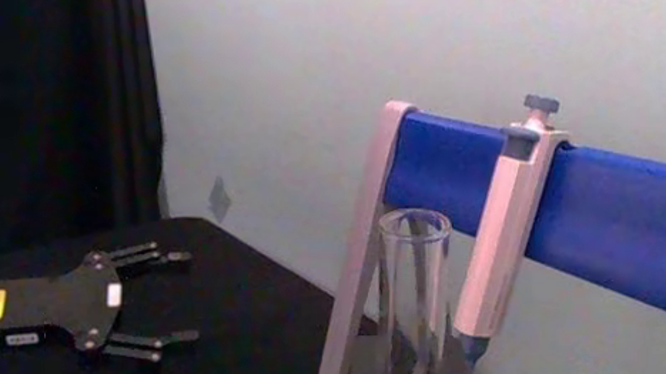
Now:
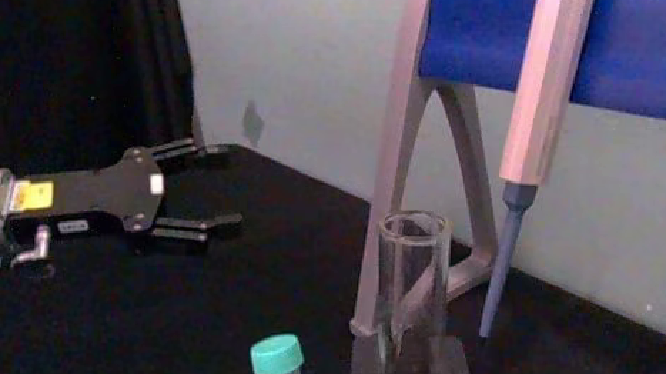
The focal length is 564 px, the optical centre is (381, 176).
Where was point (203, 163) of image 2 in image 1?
[164, 267]
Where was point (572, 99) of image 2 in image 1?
[527, 255]
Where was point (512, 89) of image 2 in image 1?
[472, 236]
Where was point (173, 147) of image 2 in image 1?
[134, 252]
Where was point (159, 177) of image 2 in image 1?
[117, 287]
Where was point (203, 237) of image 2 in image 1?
[156, 356]
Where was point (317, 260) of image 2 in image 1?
[273, 362]
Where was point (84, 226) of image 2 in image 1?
[34, 339]
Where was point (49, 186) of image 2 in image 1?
[1, 295]
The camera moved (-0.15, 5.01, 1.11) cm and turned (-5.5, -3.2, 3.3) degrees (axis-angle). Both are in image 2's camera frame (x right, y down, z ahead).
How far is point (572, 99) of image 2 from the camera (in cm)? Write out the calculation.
Match in image 1: (527, 255)
Lens distortion: small
Corrected for the turn = (527, 255) rotated by (5.5, 3.2, -3.3) degrees = (563, 192)
Shift in y = 192 - 99 = 93 px
Pixels from centre = 192 - 176 = 16 px
Depth = (focal length · move down - pixels from centre · move ahead) / shift = (564 · 5.01 - 16 · 1.11) / 93 = (2825.64 - 17.76) / 93 = 2807.88 / 93 = 30.2 cm
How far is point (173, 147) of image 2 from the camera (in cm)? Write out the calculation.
Match in image 1: (134, 252)
Lens distortion: small
Corrected for the turn = (134, 252) rotated by (5.5, 3.2, -3.3) degrees = (176, 209)
Shift in y = 209 - 147 = 62 px
Pixels from centre = 209 - 176 = 33 px
Depth = (focal length · move down - pixels from centre · move ahead) / shift = (564 · 5.01 - 33 · 1.11) / 62 = (2825.64 - 36.63) / 62 = 2789.01 / 62 = 45.0 cm
